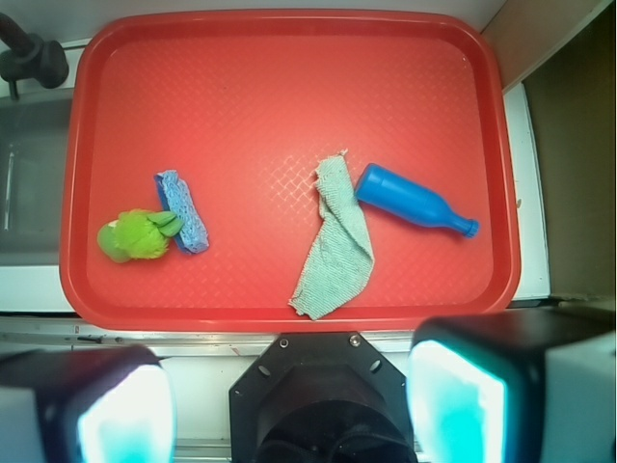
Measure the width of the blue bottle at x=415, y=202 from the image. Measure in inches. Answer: 1.3 in
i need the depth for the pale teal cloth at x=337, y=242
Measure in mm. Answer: 277 mm
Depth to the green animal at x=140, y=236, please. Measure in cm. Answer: 24.6 cm
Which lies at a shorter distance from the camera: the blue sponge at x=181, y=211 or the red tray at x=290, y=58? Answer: the blue sponge
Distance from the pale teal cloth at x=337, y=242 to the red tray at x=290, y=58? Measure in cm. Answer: 18.3 cm
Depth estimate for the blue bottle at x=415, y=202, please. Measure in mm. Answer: 268 mm
